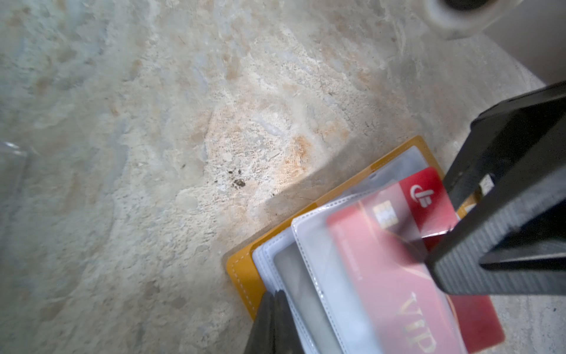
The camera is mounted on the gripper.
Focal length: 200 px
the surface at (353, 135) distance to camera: 137 millimeters.
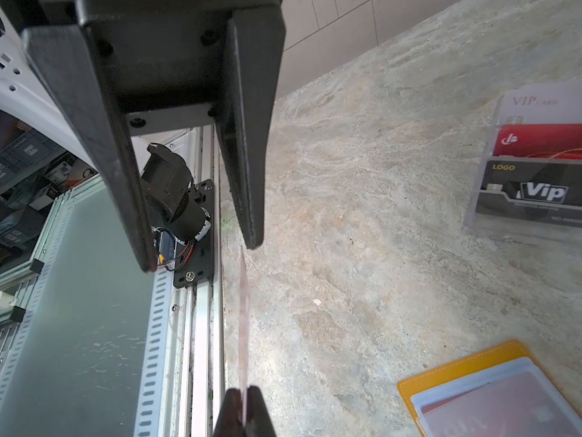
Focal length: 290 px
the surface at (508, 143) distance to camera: 327 millimeters.
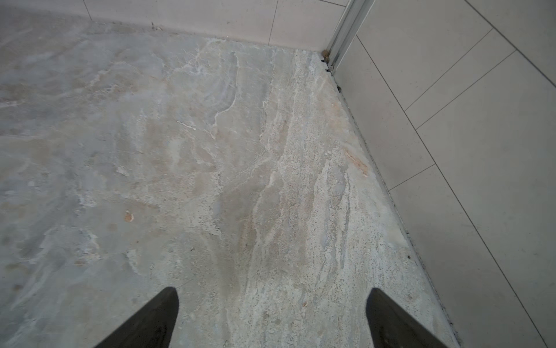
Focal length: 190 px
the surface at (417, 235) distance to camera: 323 millimeters.
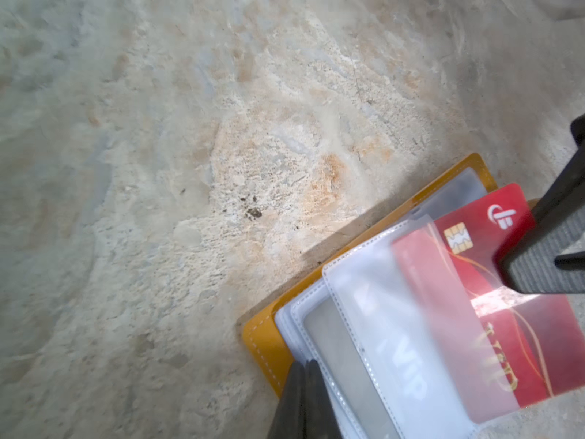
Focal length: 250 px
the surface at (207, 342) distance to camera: 93 millimeters.
